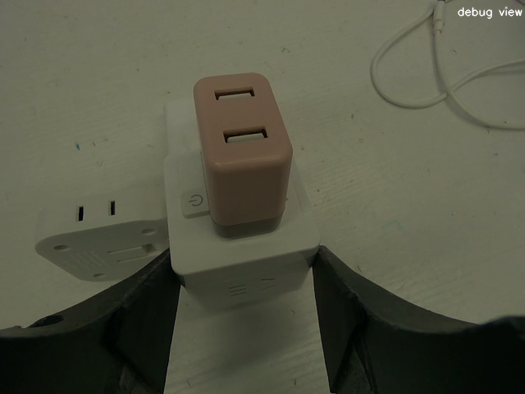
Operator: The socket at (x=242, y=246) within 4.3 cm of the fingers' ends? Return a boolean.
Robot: true
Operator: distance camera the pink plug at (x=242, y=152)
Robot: about 8.9 cm
